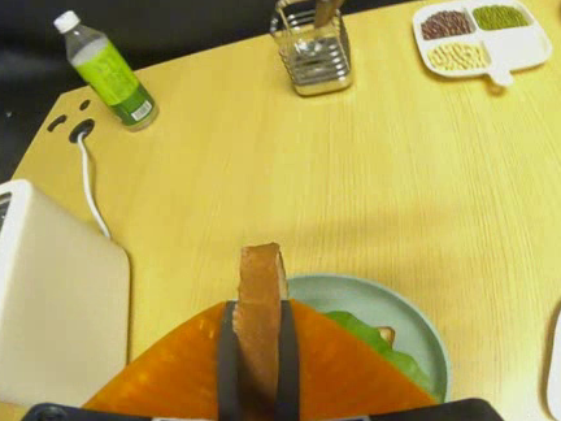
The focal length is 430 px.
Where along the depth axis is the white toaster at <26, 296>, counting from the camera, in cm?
26.4 centimetres

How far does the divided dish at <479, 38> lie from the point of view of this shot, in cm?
41.0 centimetres

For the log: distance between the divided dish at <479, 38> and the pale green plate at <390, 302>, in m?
0.346 metres

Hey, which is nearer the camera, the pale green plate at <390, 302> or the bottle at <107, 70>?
The pale green plate

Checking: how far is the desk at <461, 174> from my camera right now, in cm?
36.3 centimetres

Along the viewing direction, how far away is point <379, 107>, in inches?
17.6 inches

